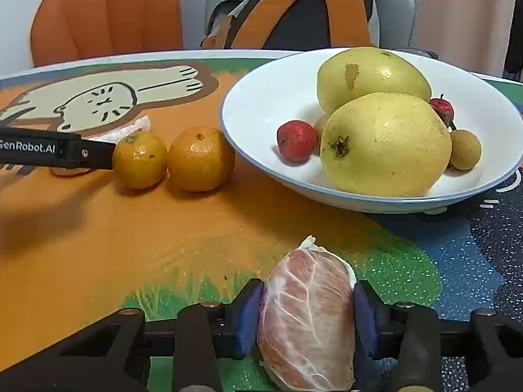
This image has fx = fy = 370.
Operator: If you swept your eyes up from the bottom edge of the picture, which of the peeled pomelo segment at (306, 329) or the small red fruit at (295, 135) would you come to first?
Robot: the peeled pomelo segment
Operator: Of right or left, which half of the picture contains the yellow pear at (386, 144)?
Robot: right
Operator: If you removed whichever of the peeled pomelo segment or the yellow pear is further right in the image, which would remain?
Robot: the peeled pomelo segment
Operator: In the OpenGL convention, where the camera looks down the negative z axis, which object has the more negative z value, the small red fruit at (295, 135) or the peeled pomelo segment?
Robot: the small red fruit
